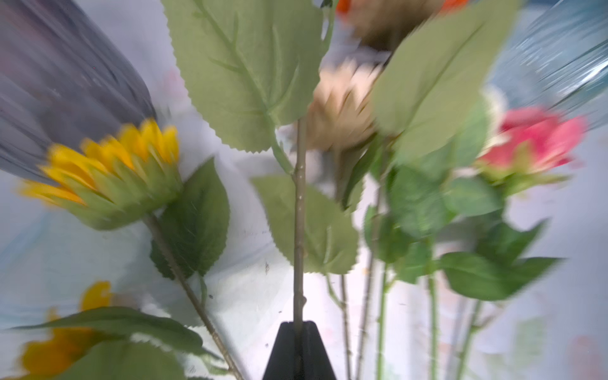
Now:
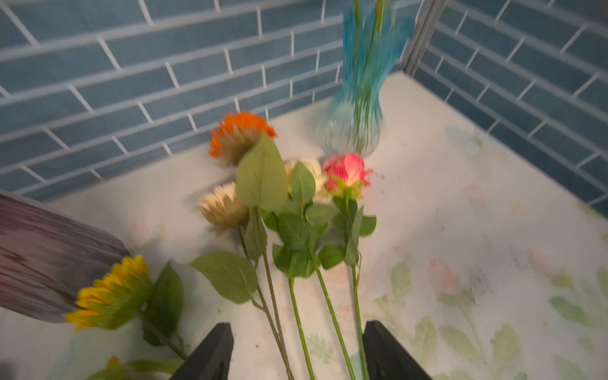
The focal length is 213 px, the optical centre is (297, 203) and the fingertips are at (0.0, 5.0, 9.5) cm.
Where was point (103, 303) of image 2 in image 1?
[92, 188]
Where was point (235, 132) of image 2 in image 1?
out of view
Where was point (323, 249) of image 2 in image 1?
[452, 253]
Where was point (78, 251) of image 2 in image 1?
[74, 75]
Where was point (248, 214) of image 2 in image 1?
[368, 142]
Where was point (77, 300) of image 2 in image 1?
[46, 162]
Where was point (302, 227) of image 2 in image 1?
[435, 205]
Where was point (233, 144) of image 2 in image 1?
[390, 3]
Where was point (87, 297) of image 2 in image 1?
[65, 165]
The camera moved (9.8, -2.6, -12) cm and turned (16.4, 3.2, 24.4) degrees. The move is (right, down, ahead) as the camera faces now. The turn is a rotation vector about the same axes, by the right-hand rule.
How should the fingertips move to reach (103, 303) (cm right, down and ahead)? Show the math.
Same point in image 1: (92, 188)
Lens distortion: small, but non-square pixels can throw off triangulation
Depth by eye ≈ 22.0 cm
Right of the camera ≈ -20.1 cm
Down from the camera ≈ 9.6 cm
Offset = (right, down, depth) - fingertips = (-20.1, 9.6, 22.0) - (0.0, 5.0, 9.5) = (-20.1, 4.6, 12.5) cm
Between the fingers? no
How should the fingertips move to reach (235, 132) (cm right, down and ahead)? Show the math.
Same point in image 1: out of view, so can't triangulate
Depth by eye ≈ 30.3 cm
Right of the camera ≈ -8.8 cm
Down from the camera ≈ -9.4 cm
Offset = (right, down, depth) - fingertips = (-8.8, -9.4, 30.3) - (0.0, 5.0, 9.5) = (-8.8, -14.4, 20.8) cm
Between the fingers? no
